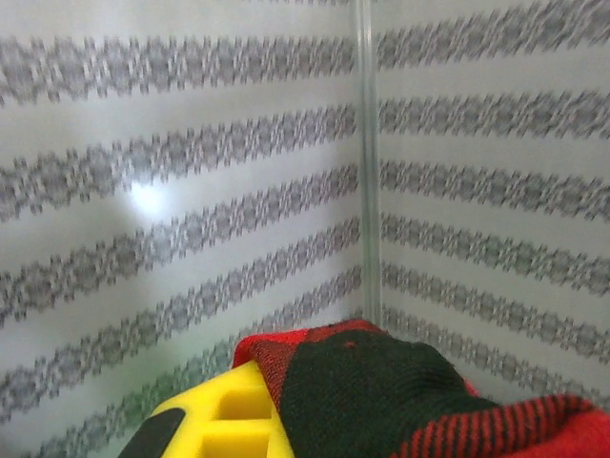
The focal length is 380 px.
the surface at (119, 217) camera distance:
56.1 cm.
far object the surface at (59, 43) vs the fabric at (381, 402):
The surface at (59, 43).
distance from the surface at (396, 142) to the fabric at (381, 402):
84.2 cm.
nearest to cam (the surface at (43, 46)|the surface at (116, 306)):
The surface at (43, 46).
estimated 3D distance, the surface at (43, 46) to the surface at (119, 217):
23.5 cm.
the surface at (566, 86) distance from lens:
58.8 cm.
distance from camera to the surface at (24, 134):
46.2 cm.
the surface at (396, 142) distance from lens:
84.4 cm.
